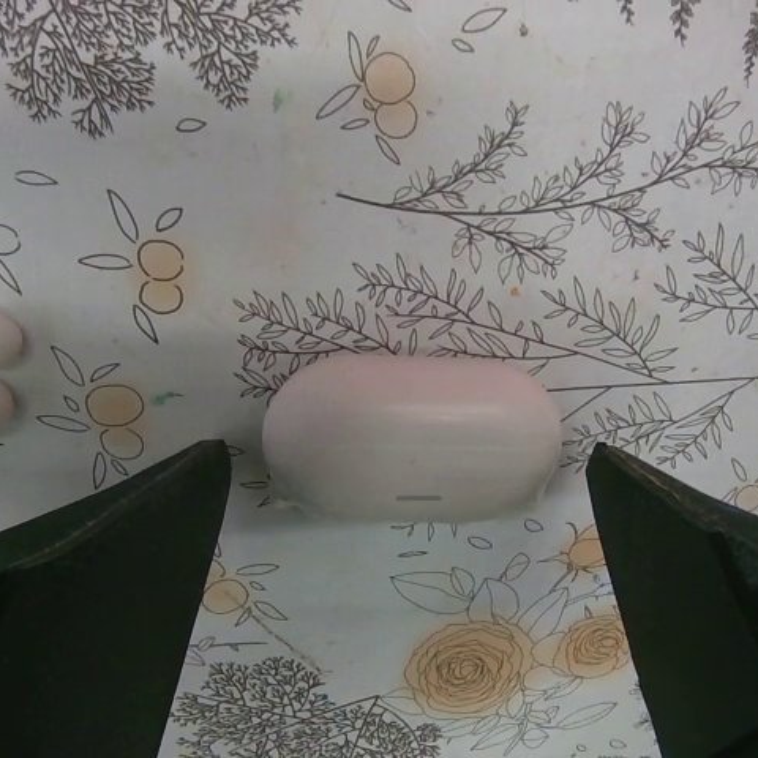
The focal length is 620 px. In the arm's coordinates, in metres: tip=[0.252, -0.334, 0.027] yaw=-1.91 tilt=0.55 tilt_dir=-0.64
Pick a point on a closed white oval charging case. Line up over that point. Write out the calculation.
Closed white oval charging case: at (411, 435)
Spot straight below the gripper: (408, 459)
Offset right in the picture ≈ -0.001 m
Offset up in the picture ≈ 0.013 m
Picture right, in the arm's axes = (cos(yaw), sin(yaw)) = (cos(-1.91), sin(-1.91)) = (-0.333, -0.943)
Picture up, in the arm's axes = (-sin(yaw), cos(yaw)) = (0.943, -0.333)
Move = offset right × picture right + offset up × picture up = -0.001 × (-0.333, -0.943) + 0.013 × (0.943, -0.333) = (0.013, -0.003) m
New position = tip + move = (0.252, -0.334) + (0.013, -0.003) = (0.265, -0.337) m
Distance to move = √(0.013² + (-0.003)²) = 0.013 m
Lined up before moving (within 0.02 m)? 0.013 < 0.02, so yes
